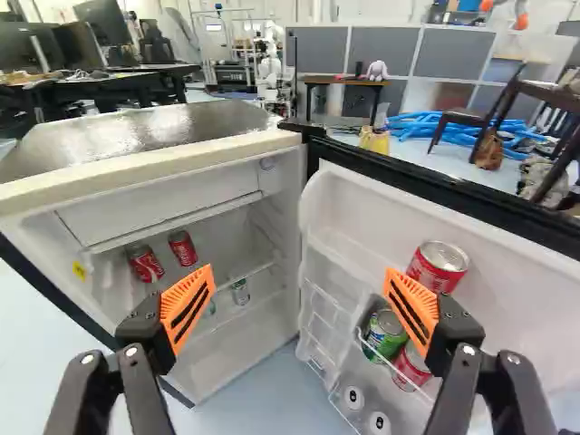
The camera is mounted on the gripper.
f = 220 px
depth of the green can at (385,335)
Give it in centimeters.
38.4 cm

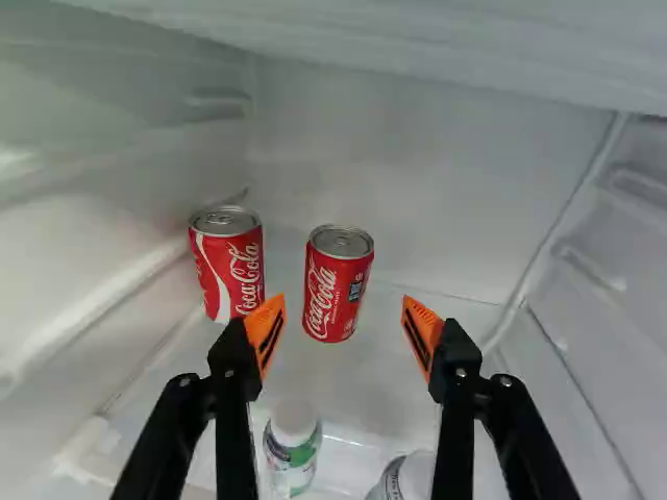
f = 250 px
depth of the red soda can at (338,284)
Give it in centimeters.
20.8 cm

